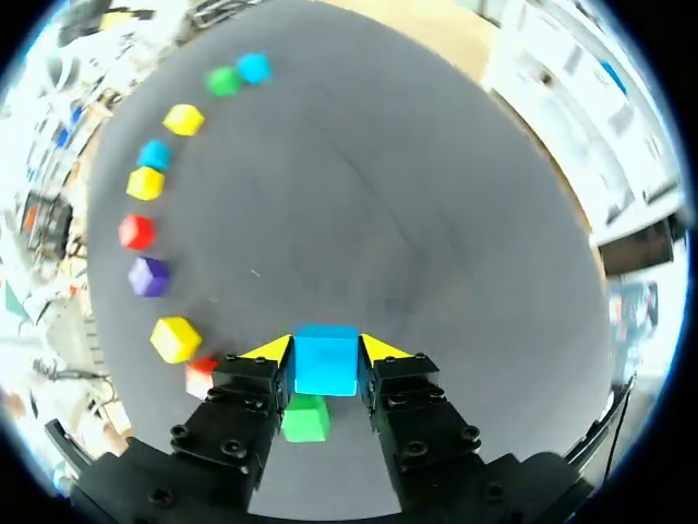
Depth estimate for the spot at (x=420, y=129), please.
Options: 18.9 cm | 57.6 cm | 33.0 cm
18.9 cm
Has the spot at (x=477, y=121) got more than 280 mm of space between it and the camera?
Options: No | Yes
No
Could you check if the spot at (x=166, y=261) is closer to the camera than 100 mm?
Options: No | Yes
No
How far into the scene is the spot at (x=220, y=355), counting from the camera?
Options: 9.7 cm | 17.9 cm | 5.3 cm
17.9 cm
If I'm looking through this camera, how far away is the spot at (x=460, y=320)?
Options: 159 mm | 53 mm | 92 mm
159 mm
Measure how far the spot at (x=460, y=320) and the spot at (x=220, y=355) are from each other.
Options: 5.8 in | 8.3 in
8.3 in
